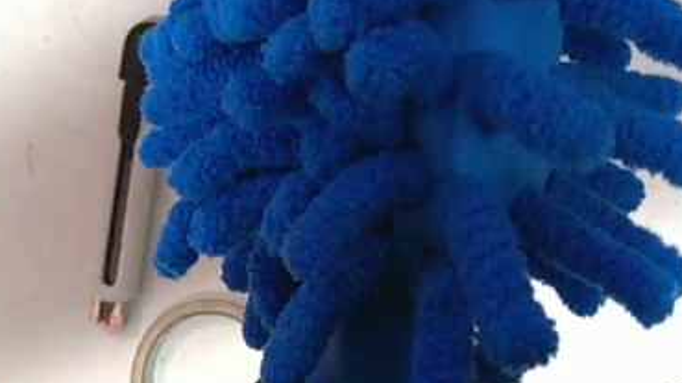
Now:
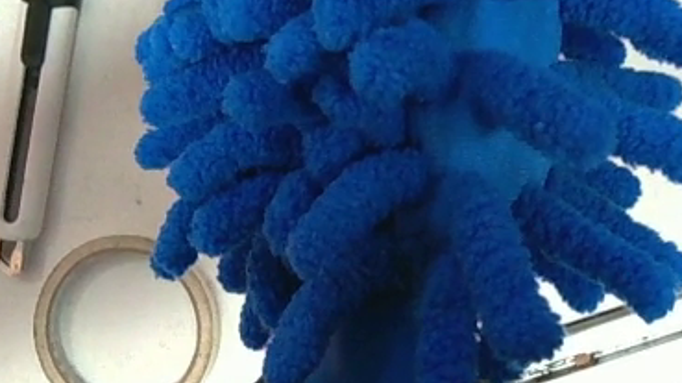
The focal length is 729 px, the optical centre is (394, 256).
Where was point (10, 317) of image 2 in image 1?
[110, 372]
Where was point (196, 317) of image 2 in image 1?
hidden
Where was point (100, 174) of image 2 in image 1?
hidden
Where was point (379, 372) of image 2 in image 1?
moved
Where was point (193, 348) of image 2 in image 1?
out of view
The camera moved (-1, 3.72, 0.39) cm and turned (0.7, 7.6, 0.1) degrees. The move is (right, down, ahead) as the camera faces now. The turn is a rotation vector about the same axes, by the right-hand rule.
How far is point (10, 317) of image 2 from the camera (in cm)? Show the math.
In image 1: (110, 372)
Lens distortion: small
With the camera's turn undone = (110, 372) rotated by (-0.7, -7.6, -0.1) degrees = (-9, 390)
Shift in y = 390 − 317 = 73 px
Pixels from centre = 390 − 256 = 134 px
Depth = (focal length × move down − pixels from centre × move ahead) / shift = (729 × 3.72 − 134 × 0.39) / 73 = (2711.88 − 52.26) / 73 = 2659.62 / 73 = 36.4 cm
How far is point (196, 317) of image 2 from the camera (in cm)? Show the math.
In image 1: hidden, so can't triangulate
Depth ≈ 35.8 cm
